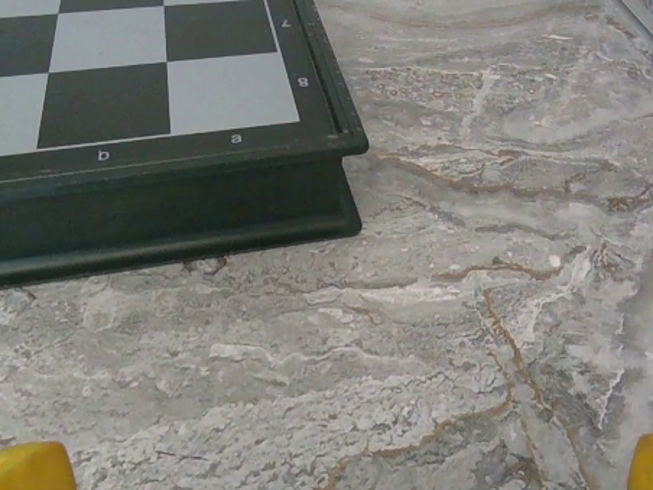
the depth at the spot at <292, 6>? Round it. 0.23 m
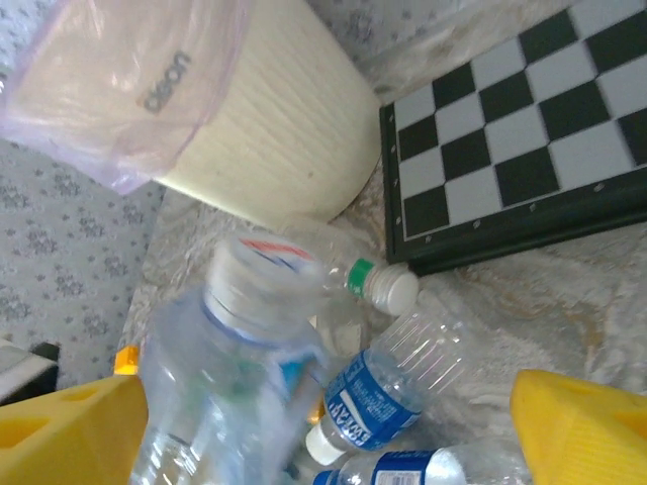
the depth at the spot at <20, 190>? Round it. 0.67 m
